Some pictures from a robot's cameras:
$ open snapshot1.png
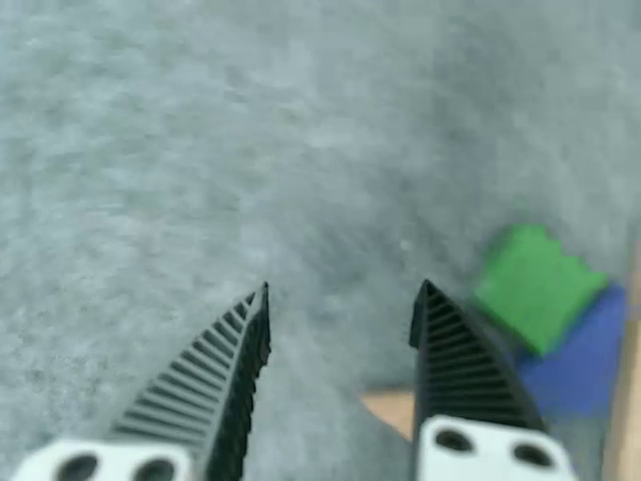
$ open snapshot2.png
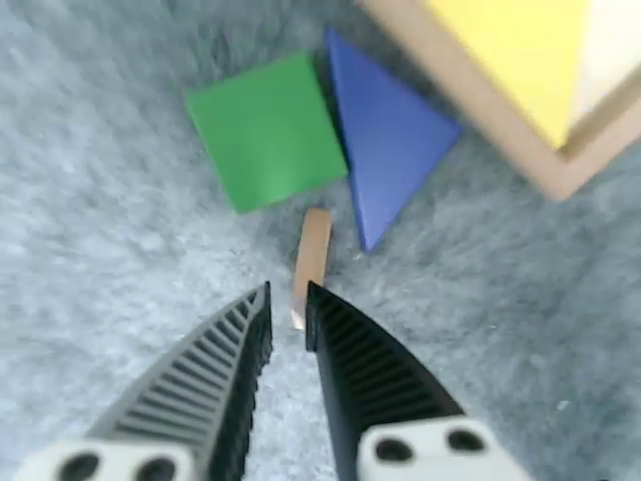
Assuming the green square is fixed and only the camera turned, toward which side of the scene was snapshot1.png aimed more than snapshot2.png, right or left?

left

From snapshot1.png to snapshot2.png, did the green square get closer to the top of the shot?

yes

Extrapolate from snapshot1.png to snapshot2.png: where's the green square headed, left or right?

left

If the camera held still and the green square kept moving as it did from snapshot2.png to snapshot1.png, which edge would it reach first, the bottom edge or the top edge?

the bottom edge

